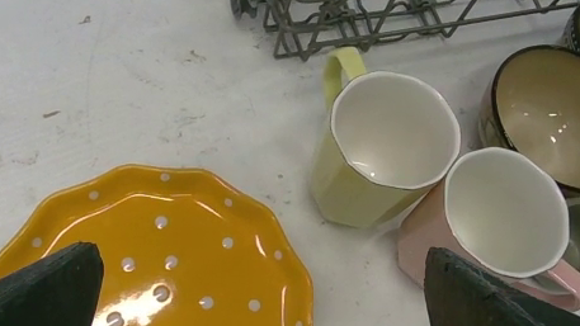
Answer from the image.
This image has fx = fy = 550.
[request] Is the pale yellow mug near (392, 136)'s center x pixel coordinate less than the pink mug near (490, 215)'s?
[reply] yes
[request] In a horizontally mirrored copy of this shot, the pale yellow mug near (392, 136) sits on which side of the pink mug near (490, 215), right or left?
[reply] right
